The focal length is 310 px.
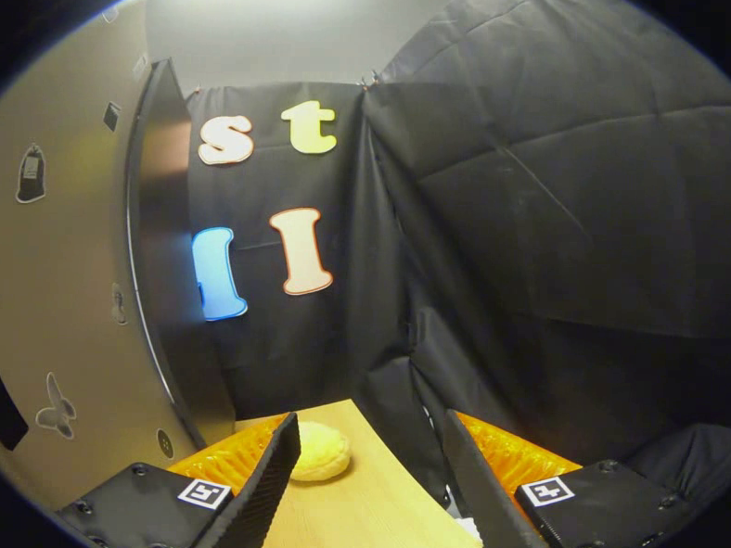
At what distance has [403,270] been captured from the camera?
1.020 metres

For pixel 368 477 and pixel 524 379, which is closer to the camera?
pixel 368 477

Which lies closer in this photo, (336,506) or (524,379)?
(336,506)

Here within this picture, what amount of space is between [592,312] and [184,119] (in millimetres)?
921

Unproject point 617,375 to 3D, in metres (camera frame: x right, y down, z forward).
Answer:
(0.431, 0.186, 0.342)

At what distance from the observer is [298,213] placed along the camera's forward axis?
3.083ft

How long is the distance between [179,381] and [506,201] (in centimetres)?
65.3

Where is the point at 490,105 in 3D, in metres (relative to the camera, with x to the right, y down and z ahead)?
(0.256, -0.408, 0.489)

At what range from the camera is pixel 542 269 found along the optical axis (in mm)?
481

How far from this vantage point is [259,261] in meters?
0.871

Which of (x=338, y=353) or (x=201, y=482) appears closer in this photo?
(x=201, y=482)

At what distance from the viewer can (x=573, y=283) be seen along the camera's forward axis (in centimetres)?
41.9

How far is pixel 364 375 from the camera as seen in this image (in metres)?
0.991

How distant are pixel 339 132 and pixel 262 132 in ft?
0.981

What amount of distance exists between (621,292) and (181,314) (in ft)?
2.274

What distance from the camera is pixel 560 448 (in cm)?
45.1

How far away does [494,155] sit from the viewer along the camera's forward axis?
521 mm

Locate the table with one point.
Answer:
(350, 528)
